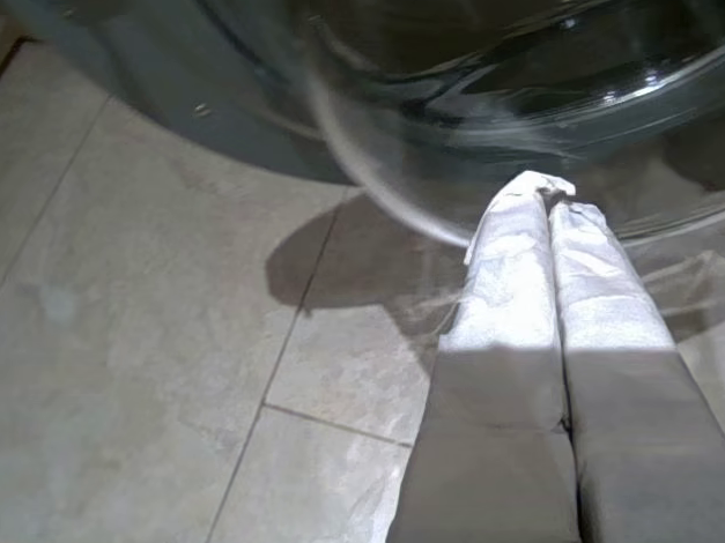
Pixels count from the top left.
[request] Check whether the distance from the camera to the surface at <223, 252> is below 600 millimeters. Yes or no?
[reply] No
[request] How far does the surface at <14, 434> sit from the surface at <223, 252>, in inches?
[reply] Approximately 11.8 inches
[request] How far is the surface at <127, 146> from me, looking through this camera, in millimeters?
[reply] Approximately 1042 millimeters
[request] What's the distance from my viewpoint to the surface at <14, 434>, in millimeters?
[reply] Approximately 895 millimeters
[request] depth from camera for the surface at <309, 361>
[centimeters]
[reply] Approximately 88.4 centimeters
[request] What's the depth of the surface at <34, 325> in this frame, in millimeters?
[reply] Approximately 950 millimeters
